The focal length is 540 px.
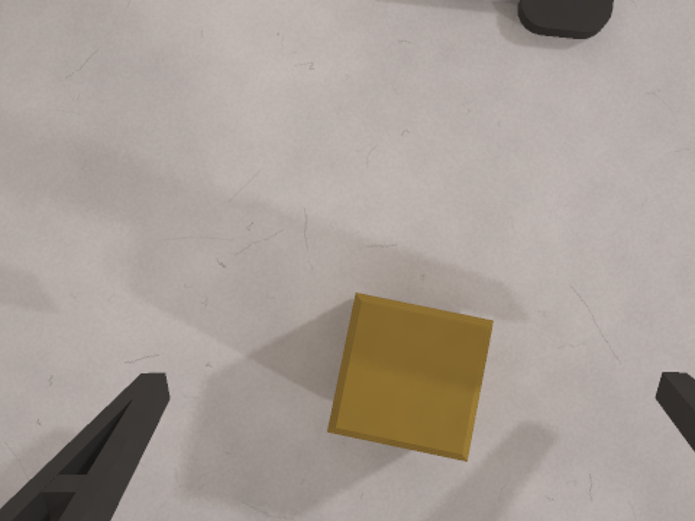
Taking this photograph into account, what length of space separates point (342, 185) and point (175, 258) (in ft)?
0.143

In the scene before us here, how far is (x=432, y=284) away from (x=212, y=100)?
0.070 meters

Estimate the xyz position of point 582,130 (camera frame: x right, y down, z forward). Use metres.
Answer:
(0.057, -0.031, 0.128)

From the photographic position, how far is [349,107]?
0.132 metres

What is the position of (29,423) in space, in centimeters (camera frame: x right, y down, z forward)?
(-7.5, 3.8, 13.0)

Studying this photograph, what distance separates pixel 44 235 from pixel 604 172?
13.6 centimetres

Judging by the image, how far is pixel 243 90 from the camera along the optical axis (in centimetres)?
13.3

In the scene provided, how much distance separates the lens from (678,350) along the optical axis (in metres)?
0.123

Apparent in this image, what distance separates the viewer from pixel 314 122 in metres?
0.132

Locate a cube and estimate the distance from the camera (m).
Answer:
(410, 377), 0.100 m

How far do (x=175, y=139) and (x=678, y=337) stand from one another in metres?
0.129

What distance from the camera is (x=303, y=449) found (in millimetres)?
126

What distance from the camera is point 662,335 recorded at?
12.4 centimetres

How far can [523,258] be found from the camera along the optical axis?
0.127 metres

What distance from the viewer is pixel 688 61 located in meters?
0.128
